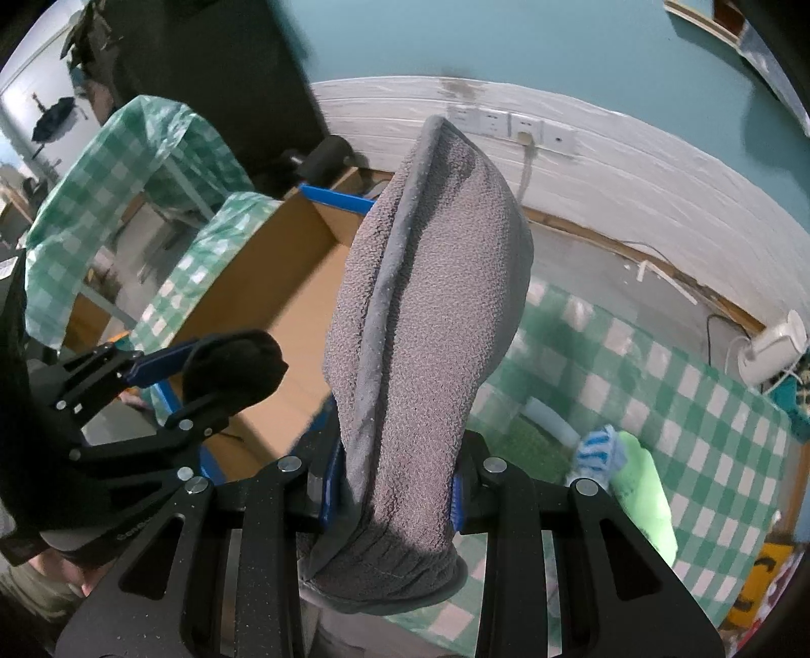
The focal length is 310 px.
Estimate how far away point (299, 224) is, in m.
0.393
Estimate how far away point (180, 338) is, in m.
0.316
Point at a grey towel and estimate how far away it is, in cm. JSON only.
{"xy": [431, 295], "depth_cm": 8.9}
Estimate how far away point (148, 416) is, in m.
0.799
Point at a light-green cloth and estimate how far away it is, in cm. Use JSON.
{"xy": [637, 487], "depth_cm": 22.1}
